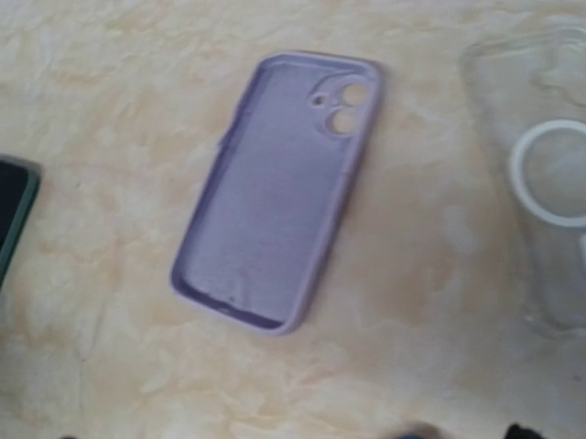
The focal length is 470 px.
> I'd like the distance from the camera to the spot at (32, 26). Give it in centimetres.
Approximately 37cm.
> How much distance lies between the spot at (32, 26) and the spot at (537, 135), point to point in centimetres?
Estimated: 41cm.
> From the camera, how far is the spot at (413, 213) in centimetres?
It's about 22cm away.
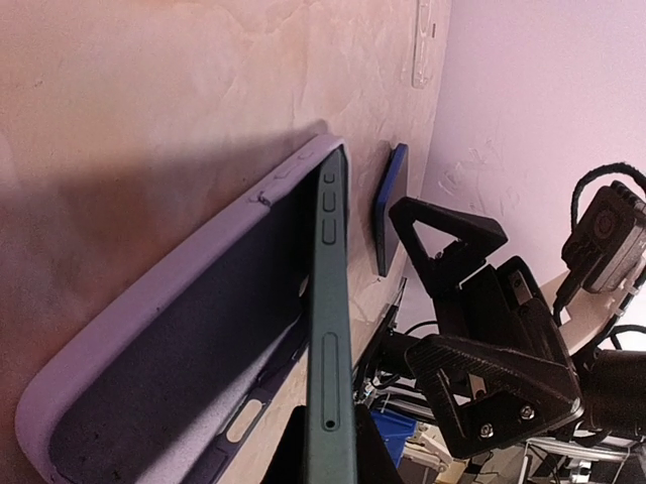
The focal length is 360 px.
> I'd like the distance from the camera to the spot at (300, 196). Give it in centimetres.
Approximately 12cm.
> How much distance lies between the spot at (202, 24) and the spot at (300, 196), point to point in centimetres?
Estimated: 6cm.
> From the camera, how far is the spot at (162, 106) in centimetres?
It's about 6cm away.
